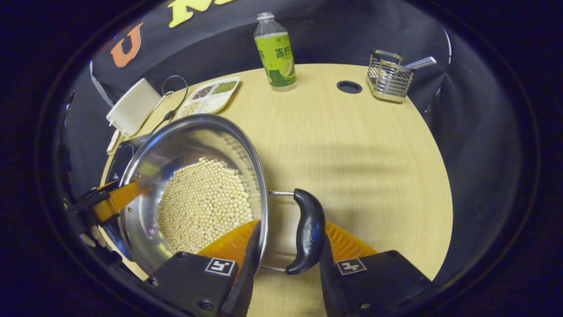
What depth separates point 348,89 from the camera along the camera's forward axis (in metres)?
0.280

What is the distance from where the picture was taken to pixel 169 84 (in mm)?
497

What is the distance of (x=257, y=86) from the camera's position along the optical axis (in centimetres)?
34.5

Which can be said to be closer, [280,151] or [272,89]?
[280,151]

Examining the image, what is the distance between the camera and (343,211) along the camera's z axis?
16.4cm

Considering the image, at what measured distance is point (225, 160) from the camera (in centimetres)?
22.2

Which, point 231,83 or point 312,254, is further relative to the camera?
point 231,83

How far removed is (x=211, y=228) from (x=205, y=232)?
0.040 ft

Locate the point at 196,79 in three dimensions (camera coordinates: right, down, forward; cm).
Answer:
(-36.0, -37.9, 50.7)

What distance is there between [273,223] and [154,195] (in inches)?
9.05

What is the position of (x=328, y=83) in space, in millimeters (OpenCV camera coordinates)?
(105, -193, 303)

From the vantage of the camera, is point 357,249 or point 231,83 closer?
point 357,249

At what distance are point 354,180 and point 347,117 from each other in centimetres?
12.5

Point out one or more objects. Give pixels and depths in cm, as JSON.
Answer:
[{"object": "pot", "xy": [192, 144], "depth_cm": 22.2}]

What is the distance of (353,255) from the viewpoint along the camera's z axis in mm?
73

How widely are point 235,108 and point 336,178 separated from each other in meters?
0.257

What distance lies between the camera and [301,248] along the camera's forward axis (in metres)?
0.097

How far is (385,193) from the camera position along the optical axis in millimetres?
161
